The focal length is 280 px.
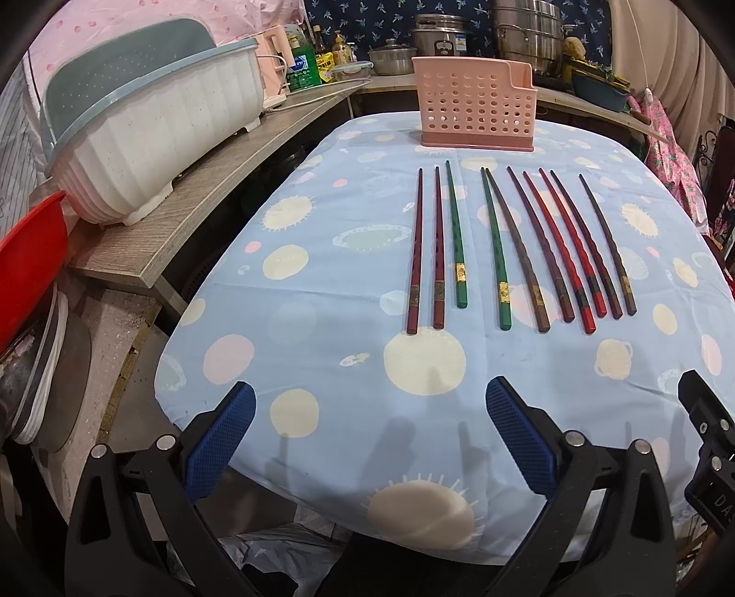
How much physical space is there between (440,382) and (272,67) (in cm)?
87.7

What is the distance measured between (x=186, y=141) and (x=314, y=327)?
335mm

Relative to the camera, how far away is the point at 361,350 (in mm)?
193

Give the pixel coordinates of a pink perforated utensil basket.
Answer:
(475, 109)

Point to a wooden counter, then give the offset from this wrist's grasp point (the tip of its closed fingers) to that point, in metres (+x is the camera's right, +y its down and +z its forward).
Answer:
(201, 197), offset (-0.189, -0.149, 0.136)

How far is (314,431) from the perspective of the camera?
0.524ft

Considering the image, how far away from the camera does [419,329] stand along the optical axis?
195 mm

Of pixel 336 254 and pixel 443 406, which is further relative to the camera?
pixel 336 254

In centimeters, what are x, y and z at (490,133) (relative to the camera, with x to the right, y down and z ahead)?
(18.4, -24.7, 34.5)

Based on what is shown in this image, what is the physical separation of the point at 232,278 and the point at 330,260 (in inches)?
4.17

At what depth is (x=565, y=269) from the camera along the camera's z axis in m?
0.202

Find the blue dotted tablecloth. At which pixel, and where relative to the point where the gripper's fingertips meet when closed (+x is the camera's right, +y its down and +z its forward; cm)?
(321, 367), offset (-3.2, 1.3, 5.8)

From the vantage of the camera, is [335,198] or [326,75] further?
[326,75]

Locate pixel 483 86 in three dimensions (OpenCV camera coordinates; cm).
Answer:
(16.1, -29.6, 29.0)

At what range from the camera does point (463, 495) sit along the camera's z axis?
0.397 ft

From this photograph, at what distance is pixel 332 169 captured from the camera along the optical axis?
0.376 m

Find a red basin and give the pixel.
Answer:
(23,261)

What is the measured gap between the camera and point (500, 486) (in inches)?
4.69

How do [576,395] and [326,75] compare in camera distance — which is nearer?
[576,395]

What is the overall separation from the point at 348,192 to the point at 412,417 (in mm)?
267

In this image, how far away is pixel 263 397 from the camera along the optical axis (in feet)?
0.588
